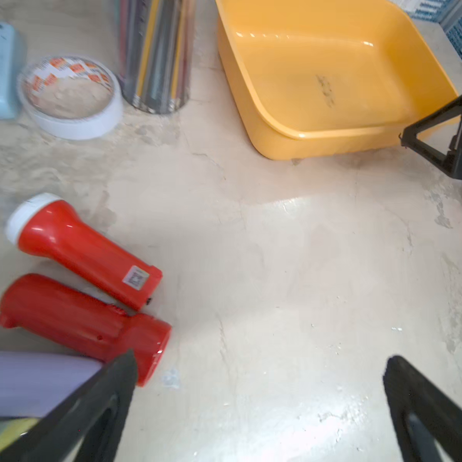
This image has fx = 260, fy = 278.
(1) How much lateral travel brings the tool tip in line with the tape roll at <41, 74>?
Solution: Roughly 9.4 in to the left.
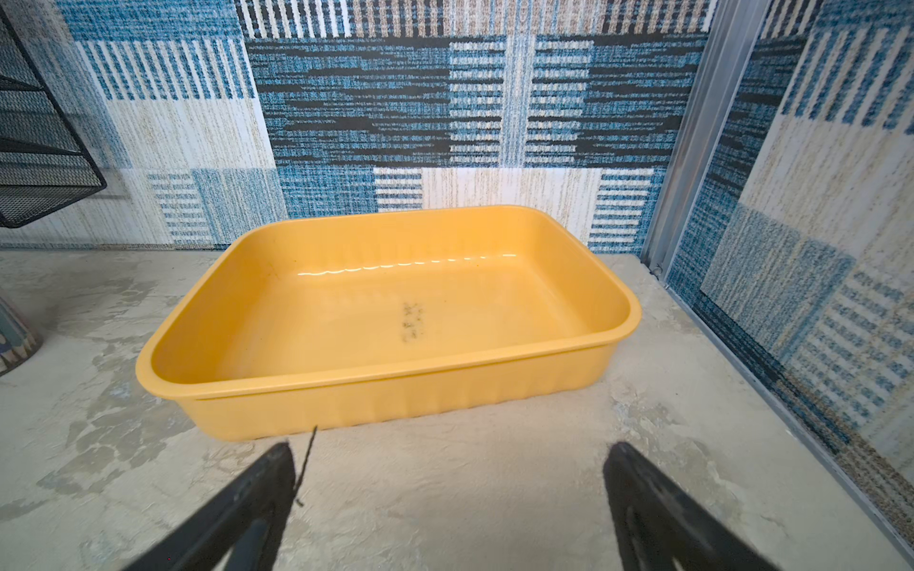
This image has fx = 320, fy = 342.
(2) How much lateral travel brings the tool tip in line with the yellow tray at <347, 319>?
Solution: Roughly 4.5 in to the left.
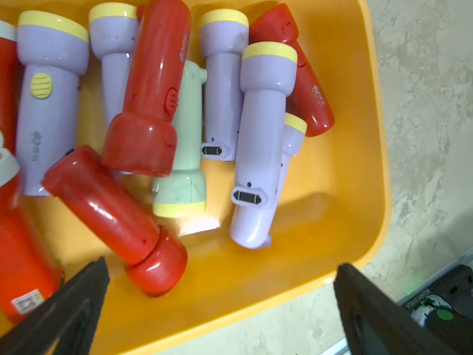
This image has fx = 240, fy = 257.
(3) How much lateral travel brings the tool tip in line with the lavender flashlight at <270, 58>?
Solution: Roughly 1.5 in to the right.
